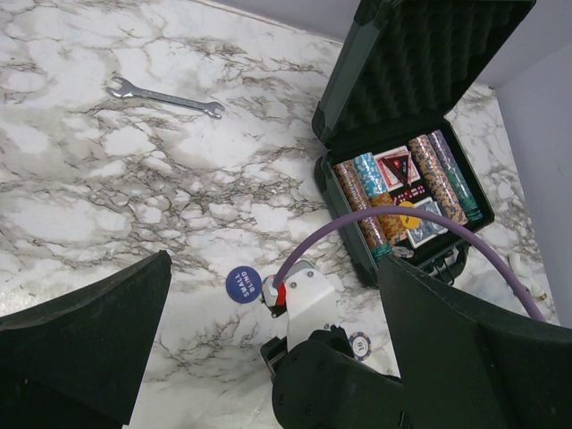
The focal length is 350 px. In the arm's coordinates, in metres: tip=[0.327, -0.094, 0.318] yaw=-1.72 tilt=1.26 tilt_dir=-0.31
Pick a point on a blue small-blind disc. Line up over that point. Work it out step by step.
Blue small-blind disc: at (243, 281)
Where the gripper would land: (166, 314)
Error right in the picture: about 0.090 m
Error up in the picture: about 0.045 m
Picture right, in the arm's axes = (cos(yaw), sin(yaw)) = (cos(-1.72), sin(-1.72)) = (-0.149, -0.989)
Picture up, in the arm's axes = (-sin(yaw), cos(yaw)) = (0.989, -0.149)
Move = error right * picture right + error up * picture up = 0.090 * (-0.149, -0.989) + 0.045 * (0.989, -0.149) = (0.031, -0.096) m
Target = tip + move = (0.327, -0.094) + (0.031, -0.096) = (0.358, -0.190) m
Distance to move = sqrt(0.031^2 + (-0.096)^2) = 0.101 m
Lined up before the move (within 0.02 m)? 0.101 >= 0.02, so no
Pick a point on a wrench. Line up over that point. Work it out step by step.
Wrench: at (128, 91)
Where the gripper would land: (166, 314)
Error right in the picture: about -0.082 m
Error up in the picture: about 0.277 m
Picture right, in the arm's axes = (cos(yaw), sin(yaw)) = (cos(-1.72), sin(-1.72)) = (-0.149, -0.989)
Picture up, in the arm's axes = (-sin(yaw), cos(yaw)) = (0.989, -0.149)
Move = error right * picture right + error up * picture up = -0.082 * (-0.149, -0.989) + 0.277 * (0.989, -0.149) = (0.286, 0.040) m
Target = tip + move = (0.327, -0.094) + (0.286, 0.040) = (0.613, -0.054) m
Distance to move = sqrt(0.286^2 + 0.040^2) = 0.289 m
Lined up before the move (within 0.02 m)? 0.289 >= 0.02, so no
